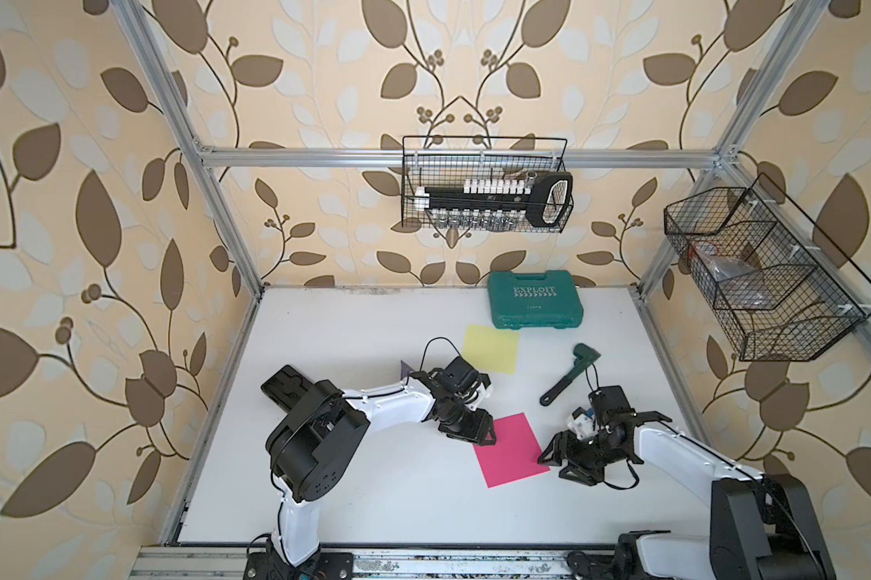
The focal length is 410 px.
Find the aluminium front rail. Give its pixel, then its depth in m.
(470, 573), 0.759 m
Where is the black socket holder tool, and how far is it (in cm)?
(546, 197), 85.4 cm
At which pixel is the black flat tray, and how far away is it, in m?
(290, 384), 1.014 m
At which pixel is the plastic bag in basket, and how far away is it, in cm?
(738, 283), 71.1 cm
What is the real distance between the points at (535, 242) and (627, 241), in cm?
25.1
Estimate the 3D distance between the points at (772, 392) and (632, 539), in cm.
44.1
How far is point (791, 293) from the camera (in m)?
0.724
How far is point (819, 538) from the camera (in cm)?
42.4
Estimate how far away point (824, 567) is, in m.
0.419
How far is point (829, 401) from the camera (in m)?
0.692
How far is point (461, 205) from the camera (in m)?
0.866
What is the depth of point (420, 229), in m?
1.117
